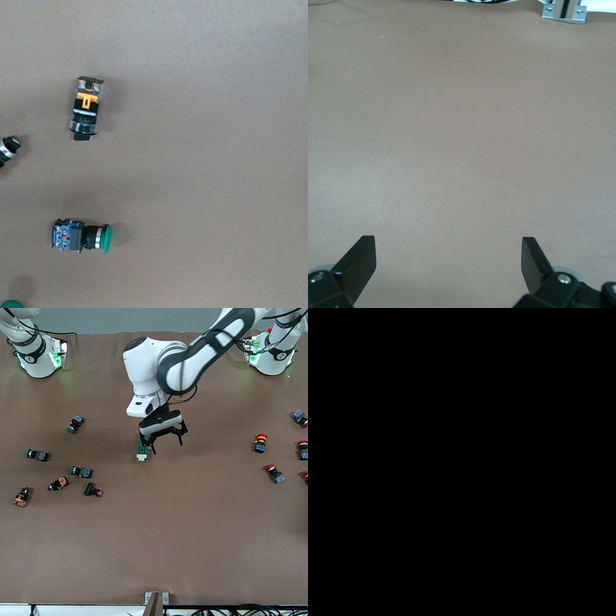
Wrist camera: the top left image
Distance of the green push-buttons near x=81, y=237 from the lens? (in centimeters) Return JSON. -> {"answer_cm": 54.1}
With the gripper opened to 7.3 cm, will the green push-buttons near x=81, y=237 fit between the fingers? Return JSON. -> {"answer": true}
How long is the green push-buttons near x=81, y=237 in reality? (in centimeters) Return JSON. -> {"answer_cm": 8.2}
